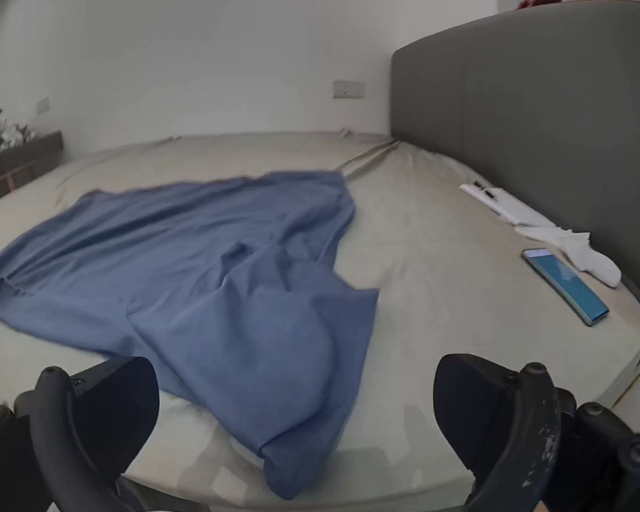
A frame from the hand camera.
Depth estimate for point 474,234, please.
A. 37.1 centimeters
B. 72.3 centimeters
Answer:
A
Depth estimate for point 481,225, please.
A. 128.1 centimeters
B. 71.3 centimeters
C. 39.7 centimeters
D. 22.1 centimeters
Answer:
C
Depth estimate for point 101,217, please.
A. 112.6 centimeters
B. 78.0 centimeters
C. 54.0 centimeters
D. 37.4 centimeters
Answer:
D
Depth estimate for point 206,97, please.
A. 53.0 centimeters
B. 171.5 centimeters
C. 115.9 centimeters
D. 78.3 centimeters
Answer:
C
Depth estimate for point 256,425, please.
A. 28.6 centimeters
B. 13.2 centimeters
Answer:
B
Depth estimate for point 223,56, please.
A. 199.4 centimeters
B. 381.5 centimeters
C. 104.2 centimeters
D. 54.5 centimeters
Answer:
C
